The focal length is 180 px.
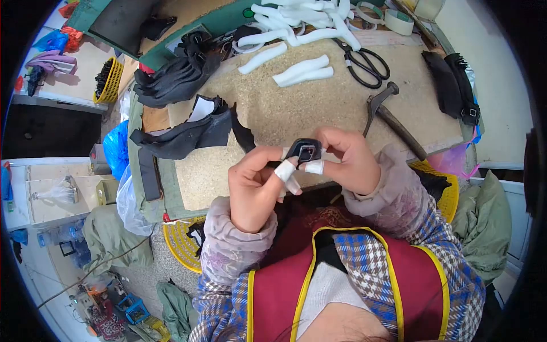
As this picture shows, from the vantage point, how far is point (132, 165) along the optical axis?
43.1 cm

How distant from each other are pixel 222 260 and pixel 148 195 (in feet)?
1.17

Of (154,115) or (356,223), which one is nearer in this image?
(356,223)

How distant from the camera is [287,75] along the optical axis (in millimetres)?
310

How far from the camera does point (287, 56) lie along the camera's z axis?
322 millimetres

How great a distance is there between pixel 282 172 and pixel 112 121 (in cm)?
240.1

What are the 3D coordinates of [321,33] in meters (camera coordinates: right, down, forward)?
(0.114, -0.311, 0.288)

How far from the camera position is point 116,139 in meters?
0.62

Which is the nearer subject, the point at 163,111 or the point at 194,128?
the point at 194,128

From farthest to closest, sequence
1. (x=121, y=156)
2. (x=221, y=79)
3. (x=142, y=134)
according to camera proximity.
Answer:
(x=121, y=156) > (x=221, y=79) > (x=142, y=134)

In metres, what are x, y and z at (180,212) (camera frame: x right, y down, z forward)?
(-0.237, 0.107, 0.408)

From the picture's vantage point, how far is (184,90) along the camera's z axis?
31.9cm

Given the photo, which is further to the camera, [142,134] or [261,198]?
[142,134]

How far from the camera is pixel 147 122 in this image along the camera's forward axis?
430 mm

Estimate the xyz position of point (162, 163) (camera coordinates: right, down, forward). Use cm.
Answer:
(-29.4, -2.3, 41.0)

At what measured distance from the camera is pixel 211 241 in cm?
19.8

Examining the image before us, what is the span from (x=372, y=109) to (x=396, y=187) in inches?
7.20

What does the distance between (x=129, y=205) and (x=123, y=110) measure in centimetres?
46.4

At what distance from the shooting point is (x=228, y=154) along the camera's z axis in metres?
0.36

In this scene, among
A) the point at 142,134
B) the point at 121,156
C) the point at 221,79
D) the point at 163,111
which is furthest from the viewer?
the point at 121,156

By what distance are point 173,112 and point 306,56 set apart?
1.134 ft

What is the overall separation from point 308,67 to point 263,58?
10.5 cm

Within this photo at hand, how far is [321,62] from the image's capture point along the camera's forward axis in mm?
292
